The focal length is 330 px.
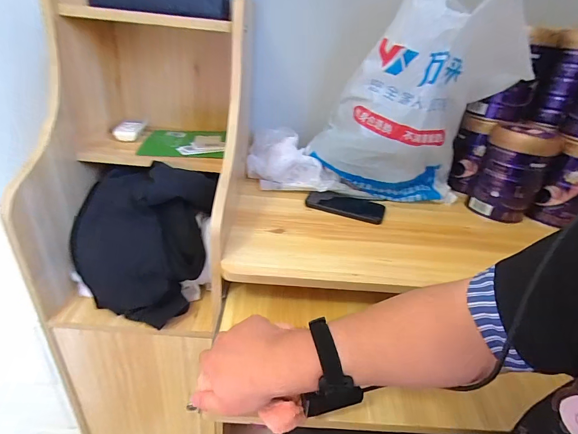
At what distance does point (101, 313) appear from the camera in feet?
2.058

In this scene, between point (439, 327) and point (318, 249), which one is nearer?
point (439, 327)

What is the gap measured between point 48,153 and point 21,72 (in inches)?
24.19

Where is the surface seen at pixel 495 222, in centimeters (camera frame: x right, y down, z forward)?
(45.7, 1.2, 73.8)

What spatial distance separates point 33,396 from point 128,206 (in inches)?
25.70

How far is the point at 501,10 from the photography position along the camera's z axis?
57.0 centimetres

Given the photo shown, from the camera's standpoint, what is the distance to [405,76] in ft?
2.056

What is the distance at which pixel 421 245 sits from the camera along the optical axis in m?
0.631

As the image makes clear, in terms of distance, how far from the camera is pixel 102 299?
611 mm

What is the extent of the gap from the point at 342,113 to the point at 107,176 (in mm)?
520

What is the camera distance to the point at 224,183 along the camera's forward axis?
565mm

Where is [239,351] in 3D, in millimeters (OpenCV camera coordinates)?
(-57, 156, 385)

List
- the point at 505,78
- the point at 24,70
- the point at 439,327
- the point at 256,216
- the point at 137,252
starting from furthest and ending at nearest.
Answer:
1. the point at 24,70
2. the point at 505,78
3. the point at 256,216
4. the point at 137,252
5. the point at 439,327

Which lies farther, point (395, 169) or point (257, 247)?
point (395, 169)

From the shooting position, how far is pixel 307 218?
2.244ft

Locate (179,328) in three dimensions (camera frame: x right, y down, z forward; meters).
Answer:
(-0.203, 0.207, 0.618)

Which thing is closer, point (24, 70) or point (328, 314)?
point (328, 314)

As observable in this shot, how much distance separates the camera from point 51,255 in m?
0.607

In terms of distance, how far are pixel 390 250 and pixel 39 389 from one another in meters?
0.914

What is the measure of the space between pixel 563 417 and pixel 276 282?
0.355 metres

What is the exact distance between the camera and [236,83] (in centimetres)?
57.4

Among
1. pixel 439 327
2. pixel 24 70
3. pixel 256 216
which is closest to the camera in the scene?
pixel 439 327

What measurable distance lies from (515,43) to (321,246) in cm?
57.0
